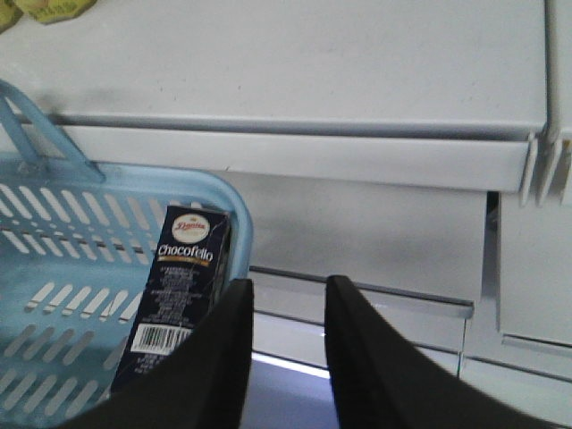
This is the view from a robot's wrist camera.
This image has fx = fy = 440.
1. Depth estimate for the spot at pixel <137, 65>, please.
It's 30 centimetres away.
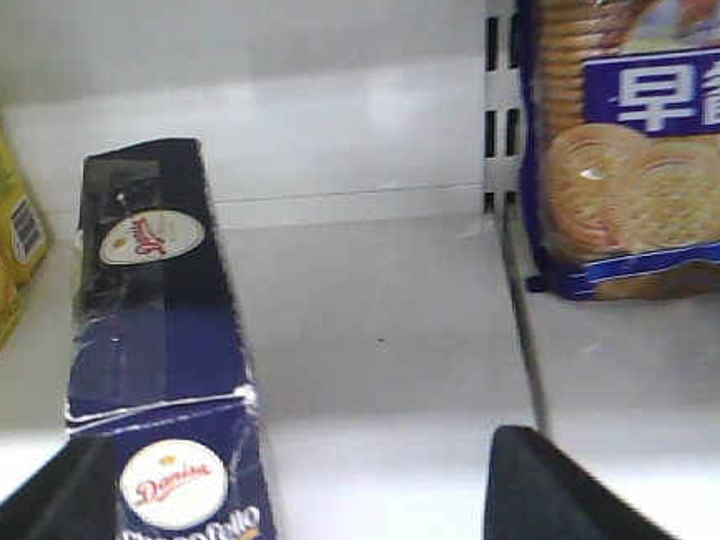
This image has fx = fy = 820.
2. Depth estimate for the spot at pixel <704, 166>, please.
It's 35 centimetres away.
